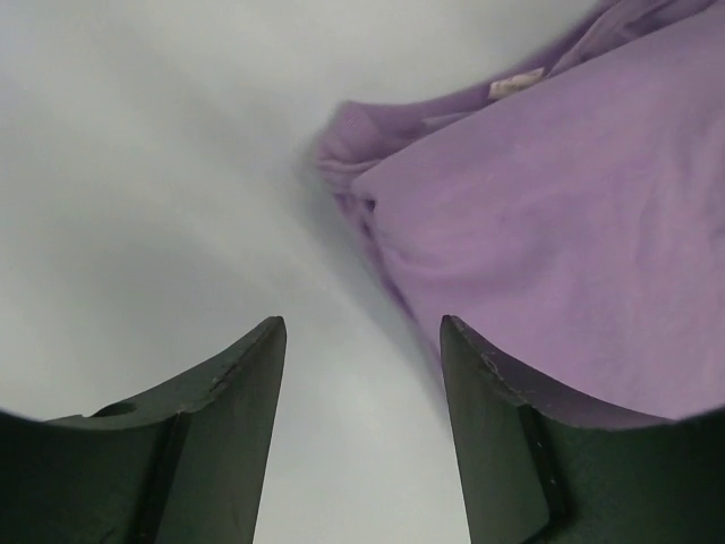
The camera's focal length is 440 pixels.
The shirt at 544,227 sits 223 mm from the camera.
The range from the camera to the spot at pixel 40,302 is 219 mm.
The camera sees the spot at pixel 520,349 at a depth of 226 mm.
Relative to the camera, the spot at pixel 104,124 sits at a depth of 212 mm.
